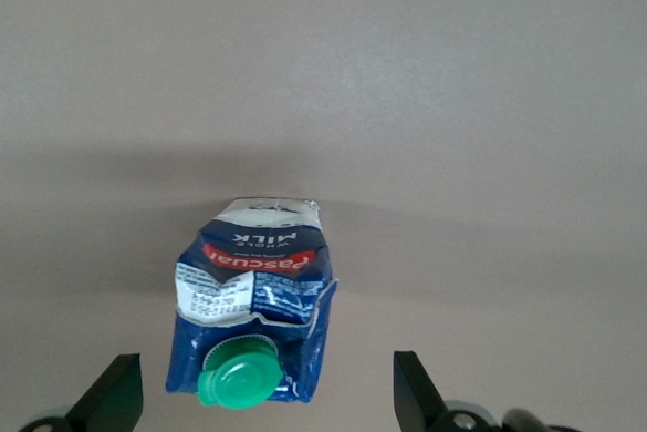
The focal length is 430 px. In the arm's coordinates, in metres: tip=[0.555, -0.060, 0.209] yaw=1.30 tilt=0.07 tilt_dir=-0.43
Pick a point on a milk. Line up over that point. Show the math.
Milk: at (254, 296)
Where the gripper would land: (270, 333)
Offset right in the image ≈ -0.006 m
Offset up in the image ≈ 0.018 m
Image right, in the arm's axes = (cos(yaw), sin(yaw)) = (cos(1.30), sin(1.30)) = (0.267, 0.964)
Image up, in the arm's axes = (-sin(yaw), cos(yaw)) = (-0.964, 0.267)
Move = offset right · image right + offset up · image up = -0.006 · (0.267, 0.964) + 0.018 · (-0.964, 0.267) = (-0.019, -0.001) m
Target = tip + move = (0.555, -0.060) + (-0.019, -0.001) = (0.536, -0.061) m
Distance to move = √((-0.019)² + (-0.001)²) = 0.019 m
Lined up before the move (within 0.02 m)? 0.019 < 0.02, so yes
